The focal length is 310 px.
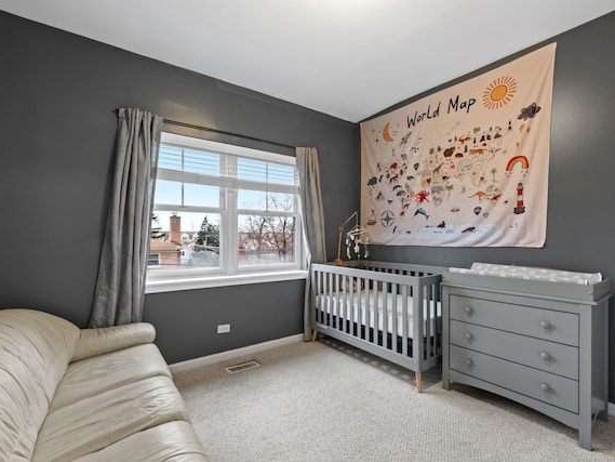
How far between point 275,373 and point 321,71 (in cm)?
251

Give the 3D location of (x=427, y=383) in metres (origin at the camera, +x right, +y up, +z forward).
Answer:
(0.90, -1.14, 2.28)

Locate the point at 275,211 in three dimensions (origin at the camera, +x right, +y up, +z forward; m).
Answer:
(-0.34, 0.21, 3.24)

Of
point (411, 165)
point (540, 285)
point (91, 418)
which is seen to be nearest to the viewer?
point (91, 418)

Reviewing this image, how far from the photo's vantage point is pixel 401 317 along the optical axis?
2.34m

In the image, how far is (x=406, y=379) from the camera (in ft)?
7.65

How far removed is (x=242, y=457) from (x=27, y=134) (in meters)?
2.33

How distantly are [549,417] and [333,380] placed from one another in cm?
136

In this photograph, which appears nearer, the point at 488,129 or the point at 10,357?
the point at 10,357

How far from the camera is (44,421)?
126cm

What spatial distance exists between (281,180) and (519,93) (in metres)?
2.18

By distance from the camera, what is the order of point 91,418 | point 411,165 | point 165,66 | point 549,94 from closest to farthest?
1. point 91,418
2. point 549,94
3. point 165,66
4. point 411,165

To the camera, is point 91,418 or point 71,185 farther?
point 71,185

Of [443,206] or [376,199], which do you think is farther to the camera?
[376,199]

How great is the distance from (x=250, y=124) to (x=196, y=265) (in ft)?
4.60

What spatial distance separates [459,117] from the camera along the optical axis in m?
2.63

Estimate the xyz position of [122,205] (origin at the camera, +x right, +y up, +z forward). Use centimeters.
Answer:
(-133, 19, 224)

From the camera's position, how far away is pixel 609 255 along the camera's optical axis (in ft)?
6.22

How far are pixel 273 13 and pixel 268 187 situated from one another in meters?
1.56

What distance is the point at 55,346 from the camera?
1.67 metres

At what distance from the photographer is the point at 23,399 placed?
3.88ft

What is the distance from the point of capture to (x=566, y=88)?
2050 mm

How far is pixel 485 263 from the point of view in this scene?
96.6 inches
